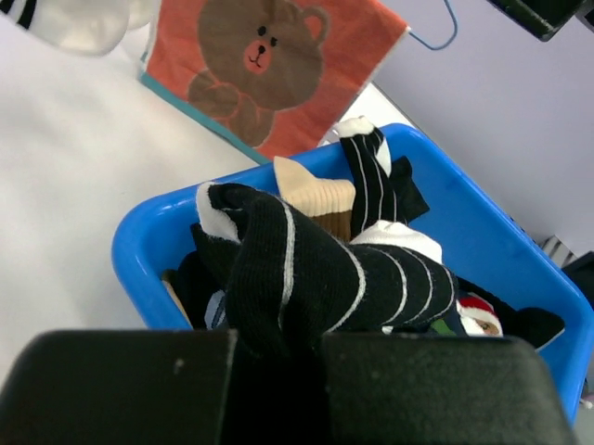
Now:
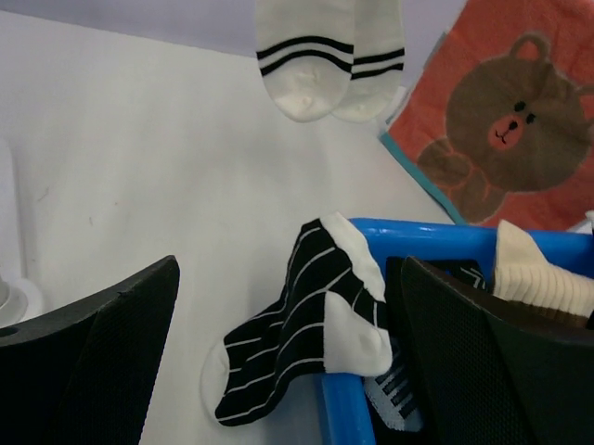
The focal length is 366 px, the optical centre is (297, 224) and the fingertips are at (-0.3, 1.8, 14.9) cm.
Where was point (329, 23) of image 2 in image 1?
out of view
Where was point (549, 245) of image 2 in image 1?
[313, 162]
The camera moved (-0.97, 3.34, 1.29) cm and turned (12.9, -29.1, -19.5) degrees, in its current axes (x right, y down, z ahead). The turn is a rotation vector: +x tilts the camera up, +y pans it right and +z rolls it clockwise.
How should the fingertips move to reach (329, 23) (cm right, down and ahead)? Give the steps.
Same point in image 1: out of view, so can't triangulate
Depth by eye: about 26.1 cm
Right of the camera: about 2.3 cm
Down from the camera: about -14.5 cm
From the fingertips = (right, down, depth) - fingertips = (2.3, -14.5, 26.1) - (-0.3, 1.8, 14.9) = (2.6, -16.3, 11.2) cm
Between the fingers? no
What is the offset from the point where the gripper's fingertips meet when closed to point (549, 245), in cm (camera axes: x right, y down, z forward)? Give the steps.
Same point in image 1: (313, 162)
Lens distortion: small
With the camera's turn undone = (313, 162) rotated by (-12.9, 29.1, 19.5) degrees = (527, 288)
Shift in y = 288 - 245 = 43 px
Pixels from centre = 288 - 224 = 64 px
Depth = (focal length * move down - pixels from centre * move ahead) / shift = (366 * 3.34 - 64 * 1.29) / 43 = (1222.44 - 82.56) / 43 = 1139.88 / 43 = 26.5 cm
Right of the camera: about 18.5 cm
Down from the camera: about 1.5 cm
From the fingertips = (right, down, depth) - fingertips = (18.5, 1.5, 26.5) - (-0.3, 1.8, 14.9) = (18.8, -0.3, 11.6) cm
Between the fingers? no
